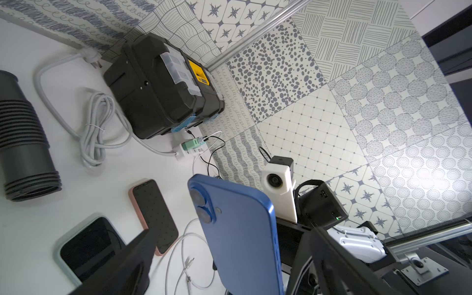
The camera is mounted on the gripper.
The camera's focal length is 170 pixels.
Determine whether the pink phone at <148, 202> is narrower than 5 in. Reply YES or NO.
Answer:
YES
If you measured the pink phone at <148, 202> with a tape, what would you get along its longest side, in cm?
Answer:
Approx. 14.1 cm
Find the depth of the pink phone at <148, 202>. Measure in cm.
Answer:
Approx. 34.6 cm
